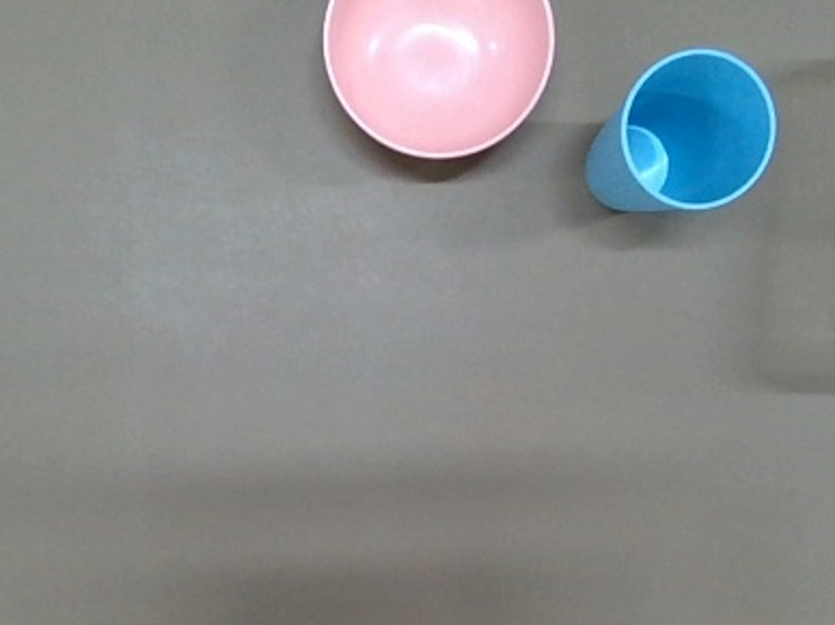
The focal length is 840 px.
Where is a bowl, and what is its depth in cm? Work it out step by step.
Position in the image: (441, 18)
Endpoints: (324, 39), (553, 39)
Size in pixels = 553 − 324 = 229 px
Actual size ≈ 13.3 cm
Depth = focal length × actual size ÷ size in pixels = 840 × 13.3 ÷ 229 = 48.8 cm
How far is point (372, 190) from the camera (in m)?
0.541
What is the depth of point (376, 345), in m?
0.551
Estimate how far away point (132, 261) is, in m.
0.544
